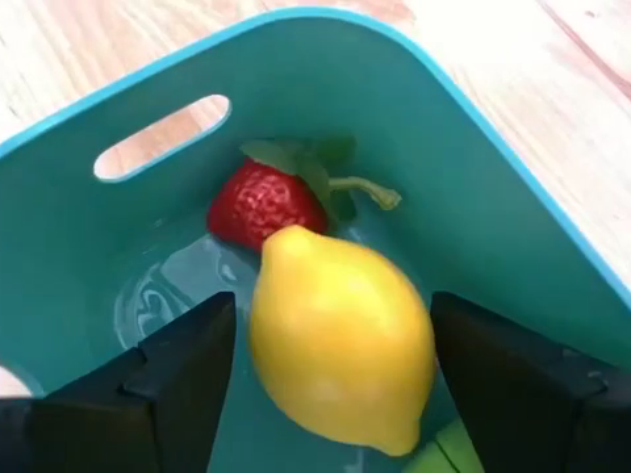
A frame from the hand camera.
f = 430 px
width across the lemon at <338, 334>:
1.7 inches
the strawberry at <258, 204> depth:
4.7 inches
line length the lemon at <338, 334> to the tub at <20, 250>:
2.7 inches
